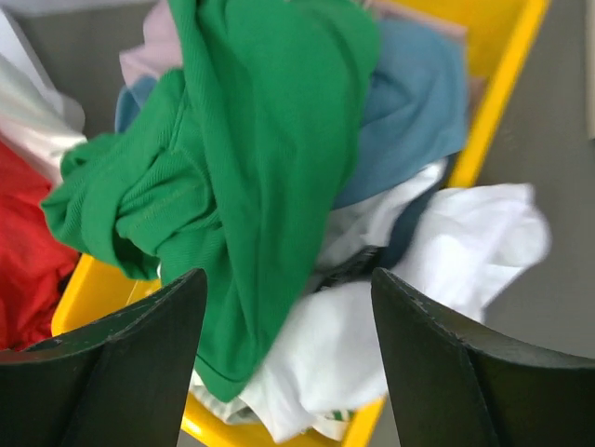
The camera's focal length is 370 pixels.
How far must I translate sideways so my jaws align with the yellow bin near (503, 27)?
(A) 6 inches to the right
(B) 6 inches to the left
A
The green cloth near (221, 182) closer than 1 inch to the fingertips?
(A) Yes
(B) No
B
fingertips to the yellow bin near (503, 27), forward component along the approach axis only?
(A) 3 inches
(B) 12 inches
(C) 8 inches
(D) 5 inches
C
